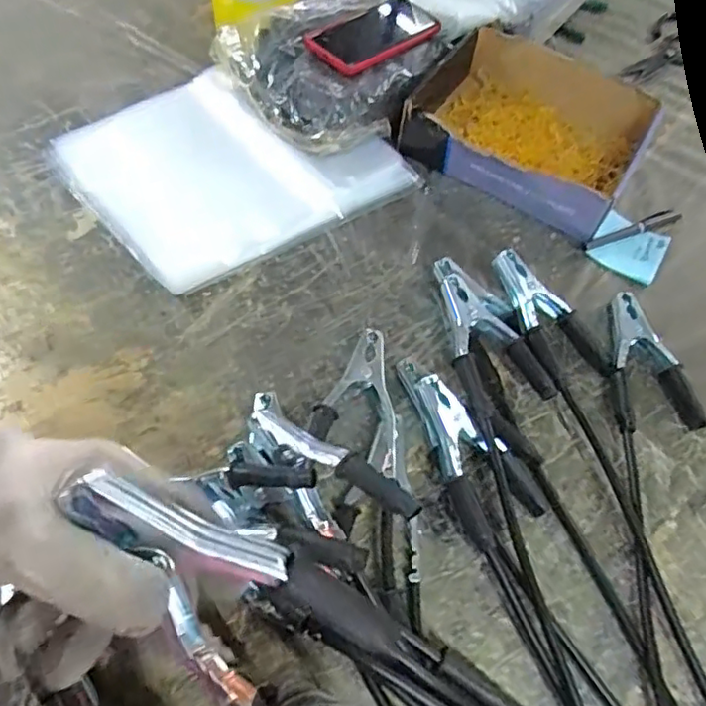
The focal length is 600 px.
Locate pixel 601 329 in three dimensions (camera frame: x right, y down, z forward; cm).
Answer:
(25.2, -2.4, 61.0)

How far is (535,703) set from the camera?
1.466 feet

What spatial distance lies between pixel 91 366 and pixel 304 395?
0.654ft

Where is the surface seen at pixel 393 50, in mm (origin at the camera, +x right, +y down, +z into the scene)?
(46, -350, 695)

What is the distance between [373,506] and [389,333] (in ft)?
0.560

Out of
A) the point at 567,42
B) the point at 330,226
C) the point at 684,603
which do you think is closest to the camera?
the point at 684,603

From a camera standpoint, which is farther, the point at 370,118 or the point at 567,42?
the point at 567,42

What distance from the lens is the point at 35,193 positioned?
648mm

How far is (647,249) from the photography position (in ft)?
2.152

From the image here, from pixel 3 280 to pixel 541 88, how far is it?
646mm

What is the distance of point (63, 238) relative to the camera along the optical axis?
622 millimetres

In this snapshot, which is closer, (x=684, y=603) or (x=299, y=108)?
(x=684, y=603)

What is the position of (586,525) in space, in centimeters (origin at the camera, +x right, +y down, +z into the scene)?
(20.1, 14.8, 51.7)

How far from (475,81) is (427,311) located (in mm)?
334

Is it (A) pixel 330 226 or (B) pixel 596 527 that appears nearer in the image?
(B) pixel 596 527

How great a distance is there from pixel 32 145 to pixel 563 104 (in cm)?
63.0

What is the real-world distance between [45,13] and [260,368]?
1.941 ft

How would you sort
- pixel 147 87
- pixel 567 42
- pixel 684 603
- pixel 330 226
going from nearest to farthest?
1. pixel 684 603
2. pixel 330 226
3. pixel 147 87
4. pixel 567 42

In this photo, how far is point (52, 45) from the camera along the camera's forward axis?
757 millimetres

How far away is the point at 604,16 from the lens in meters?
0.854

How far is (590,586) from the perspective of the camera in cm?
49.3

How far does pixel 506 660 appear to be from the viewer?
460 mm

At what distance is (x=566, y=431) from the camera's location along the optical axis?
0.556 metres
